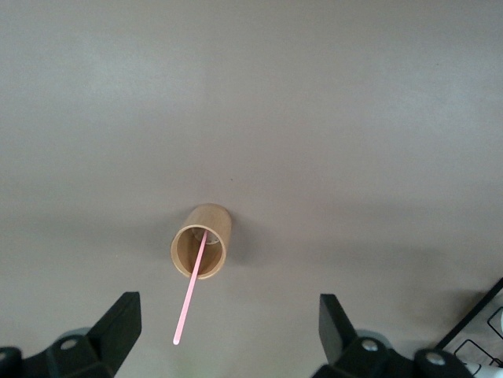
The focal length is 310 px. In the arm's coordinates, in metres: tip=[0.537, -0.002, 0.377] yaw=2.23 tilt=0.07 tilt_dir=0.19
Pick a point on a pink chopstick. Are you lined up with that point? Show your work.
Pink chopstick: pixel (177, 338)
Spot straight below the gripper: (251, 185)
Error right in the image ≈ -0.087 m
Error up in the image ≈ -0.153 m
Image right, in the arm's axes = (cos(yaw), sin(yaw)) = (cos(2.23), sin(2.23)) = (-0.612, 0.790)
Image up, in the arm's axes = (-sin(yaw), cos(yaw)) = (-0.790, -0.612)
Move = error right × image right + error up × image up = -0.087 × (-0.612, 0.790) + (-0.153) × (-0.790, -0.612) = (0.174, 0.025) m
Target = tip + move = (0.537, -0.002) + (0.174, 0.025) = (0.711, 0.023) m
Distance to move = √(0.174² + 0.025²) = 0.176 m
Lined up (within 0.02 m)? 0.176 ≥ 0.02, so no
